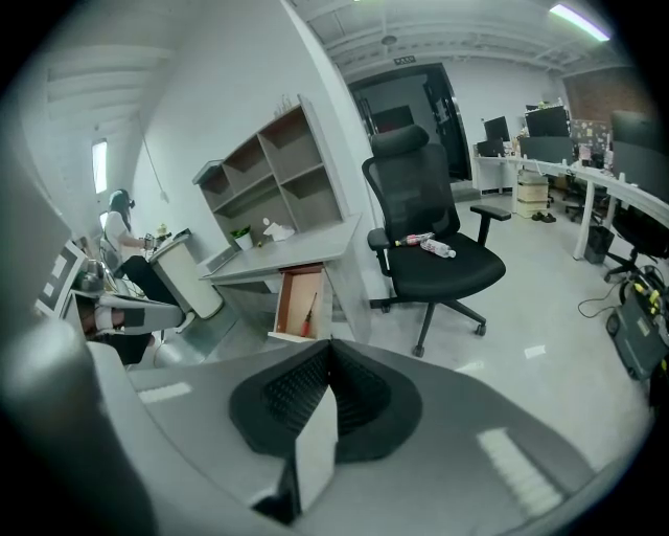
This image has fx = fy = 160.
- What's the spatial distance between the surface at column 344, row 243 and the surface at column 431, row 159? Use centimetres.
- 80.3 centimeters
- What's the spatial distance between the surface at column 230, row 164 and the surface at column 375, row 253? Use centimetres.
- 101.5 centimeters
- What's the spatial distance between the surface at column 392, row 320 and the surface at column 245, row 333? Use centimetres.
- 110.3 centimeters
